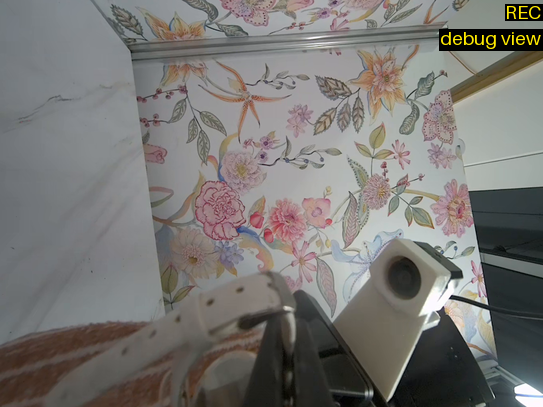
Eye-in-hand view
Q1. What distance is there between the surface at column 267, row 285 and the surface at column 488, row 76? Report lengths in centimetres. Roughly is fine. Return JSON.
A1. {"result_cm": 234}

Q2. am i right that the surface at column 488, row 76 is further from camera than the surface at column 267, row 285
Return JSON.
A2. {"result": true}

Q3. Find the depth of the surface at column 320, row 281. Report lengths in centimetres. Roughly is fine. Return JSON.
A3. {"result_cm": 78}

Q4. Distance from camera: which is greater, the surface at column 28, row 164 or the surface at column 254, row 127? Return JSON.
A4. {"result": "surface at column 254, row 127"}

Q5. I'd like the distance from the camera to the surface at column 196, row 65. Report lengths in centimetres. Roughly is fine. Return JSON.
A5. {"result_cm": 75}

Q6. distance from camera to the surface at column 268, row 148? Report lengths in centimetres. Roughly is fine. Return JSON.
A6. {"result_cm": 77}

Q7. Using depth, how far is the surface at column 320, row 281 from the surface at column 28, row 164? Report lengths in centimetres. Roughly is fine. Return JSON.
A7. {"result_cm": 66}

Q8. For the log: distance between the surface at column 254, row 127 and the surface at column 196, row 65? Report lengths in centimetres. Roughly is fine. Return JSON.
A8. {"result_cm": 23}

